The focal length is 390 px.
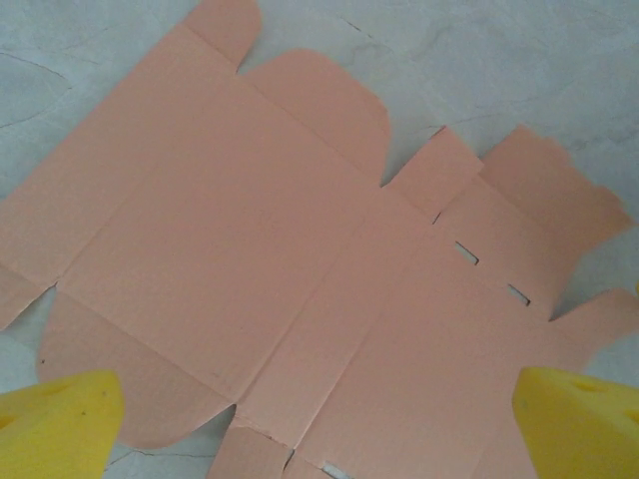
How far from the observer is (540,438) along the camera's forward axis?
0.084 metres

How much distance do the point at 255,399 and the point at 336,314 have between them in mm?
61

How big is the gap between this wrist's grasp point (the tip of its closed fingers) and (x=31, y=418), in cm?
5.6

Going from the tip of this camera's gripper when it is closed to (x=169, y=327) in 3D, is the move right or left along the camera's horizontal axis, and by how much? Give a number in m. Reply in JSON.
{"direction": "left", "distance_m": 0.071}

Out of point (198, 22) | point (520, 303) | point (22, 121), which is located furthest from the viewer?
point (520, 303)

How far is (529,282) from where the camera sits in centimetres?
25.1

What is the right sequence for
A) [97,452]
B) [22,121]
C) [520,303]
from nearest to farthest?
[97,452]
[22,121]
[520,303]

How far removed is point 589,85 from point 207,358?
31.9 cm

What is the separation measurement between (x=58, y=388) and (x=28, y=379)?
124 mm

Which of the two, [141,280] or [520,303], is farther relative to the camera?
[520,303]

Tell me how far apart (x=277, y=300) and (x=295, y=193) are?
5.9cm

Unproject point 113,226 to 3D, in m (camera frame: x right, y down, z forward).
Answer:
(-0.097, -0.007, 0.189)

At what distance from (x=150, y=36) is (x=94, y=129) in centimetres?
5.8

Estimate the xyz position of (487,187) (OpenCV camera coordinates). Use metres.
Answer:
(0.111, -0.034, 0.250)

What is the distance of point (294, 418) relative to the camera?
0.665ft

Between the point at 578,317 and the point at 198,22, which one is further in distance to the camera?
the point at 578,317

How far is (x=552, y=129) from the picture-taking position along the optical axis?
0.269 metres

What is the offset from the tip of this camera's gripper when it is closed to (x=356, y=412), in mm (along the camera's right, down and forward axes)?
(23, 58, 119)

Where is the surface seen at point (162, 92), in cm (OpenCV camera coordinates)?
(-7.8, -7.7, 20.2)

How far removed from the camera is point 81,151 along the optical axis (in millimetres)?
189

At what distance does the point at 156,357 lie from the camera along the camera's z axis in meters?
0.188

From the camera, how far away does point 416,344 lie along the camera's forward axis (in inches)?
8.87

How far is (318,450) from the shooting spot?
20.4 centimetres

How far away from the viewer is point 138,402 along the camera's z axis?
0.604ft

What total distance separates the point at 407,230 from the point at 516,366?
0.111 m

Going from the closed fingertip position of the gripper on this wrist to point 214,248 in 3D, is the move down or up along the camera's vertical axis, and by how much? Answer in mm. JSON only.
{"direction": "up", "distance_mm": 31}

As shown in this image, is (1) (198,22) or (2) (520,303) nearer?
(1) (198,22)
